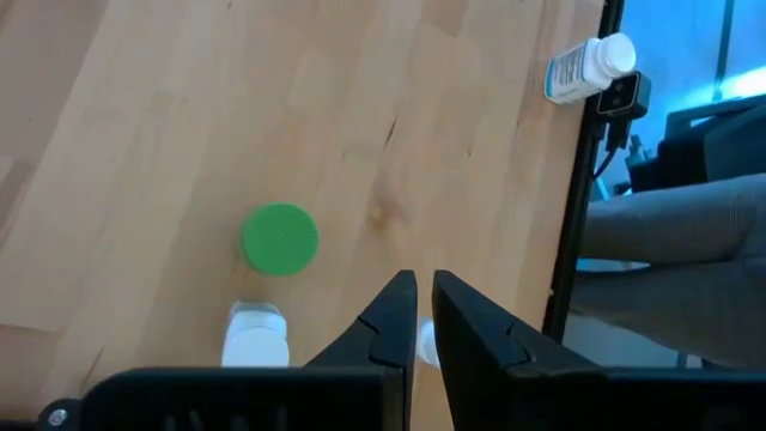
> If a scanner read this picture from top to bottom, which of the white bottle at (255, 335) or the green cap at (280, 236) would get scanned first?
The green cap.
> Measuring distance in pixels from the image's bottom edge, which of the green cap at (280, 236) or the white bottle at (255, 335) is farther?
The green cap.
